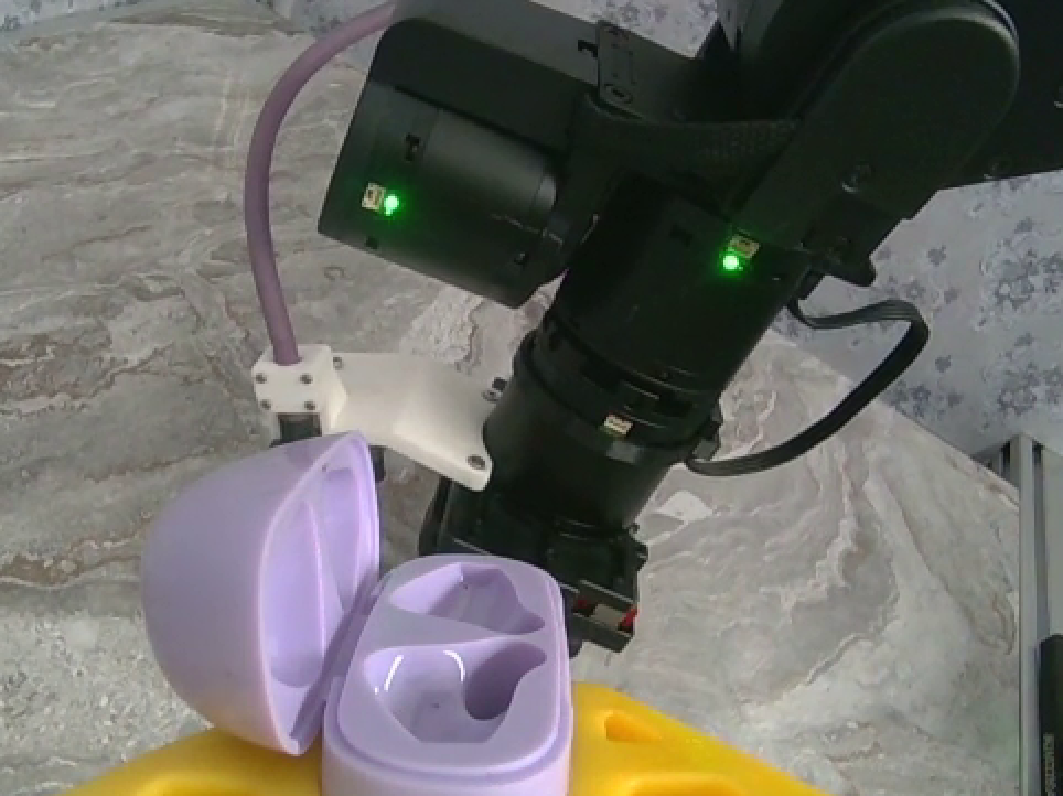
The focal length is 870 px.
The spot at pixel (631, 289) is 7.4 inches above the work surface.
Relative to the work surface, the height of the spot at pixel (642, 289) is 7.5 inches.
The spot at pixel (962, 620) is 0.0 inches above the work surface.
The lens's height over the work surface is 11.9 inches.
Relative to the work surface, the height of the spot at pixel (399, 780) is 9.6 inches.
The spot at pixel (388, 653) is 9.4 inches above the work surface.
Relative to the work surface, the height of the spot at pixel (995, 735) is 0.0 inches.
